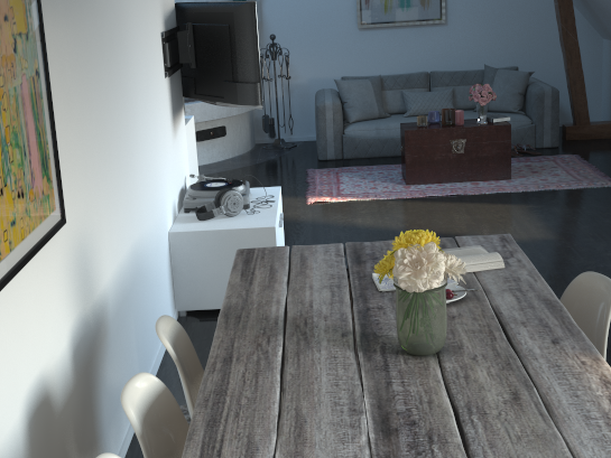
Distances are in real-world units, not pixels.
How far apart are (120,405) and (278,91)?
7498 millimetres

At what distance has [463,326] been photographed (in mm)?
3103

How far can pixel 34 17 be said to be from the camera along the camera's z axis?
3.02 metres

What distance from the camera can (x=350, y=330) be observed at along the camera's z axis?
3.12 meters

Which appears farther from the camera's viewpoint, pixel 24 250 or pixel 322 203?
pixel 322 203

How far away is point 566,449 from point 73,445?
5.64 ft

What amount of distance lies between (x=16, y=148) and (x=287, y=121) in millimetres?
8598

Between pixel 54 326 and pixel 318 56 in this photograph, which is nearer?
pixel 54 326

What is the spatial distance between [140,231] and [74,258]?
128cm

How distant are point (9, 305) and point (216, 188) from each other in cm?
337

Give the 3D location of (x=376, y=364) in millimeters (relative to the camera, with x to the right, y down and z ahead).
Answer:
(201, 387, 2840)

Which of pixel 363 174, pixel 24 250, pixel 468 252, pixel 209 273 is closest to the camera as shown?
pixel 24 250

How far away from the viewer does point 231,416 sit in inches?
101

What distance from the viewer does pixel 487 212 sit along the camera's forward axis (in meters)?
7.67

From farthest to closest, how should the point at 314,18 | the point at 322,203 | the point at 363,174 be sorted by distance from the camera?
the point at 314,18, the point at 363,174, the point at 322,203

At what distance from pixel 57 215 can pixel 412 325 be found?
3.91ft

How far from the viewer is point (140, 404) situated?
275 centimetres

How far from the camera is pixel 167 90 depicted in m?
5.84

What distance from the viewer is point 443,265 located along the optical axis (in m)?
2.74

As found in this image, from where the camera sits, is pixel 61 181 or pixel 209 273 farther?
pixel 209 273

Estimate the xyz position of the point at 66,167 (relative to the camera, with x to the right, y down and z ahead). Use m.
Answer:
(-0.82, -0.21, 3.42)

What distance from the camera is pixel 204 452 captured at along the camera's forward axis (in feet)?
7.78

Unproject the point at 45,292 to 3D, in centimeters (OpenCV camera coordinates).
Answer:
(-81, 20, 308)
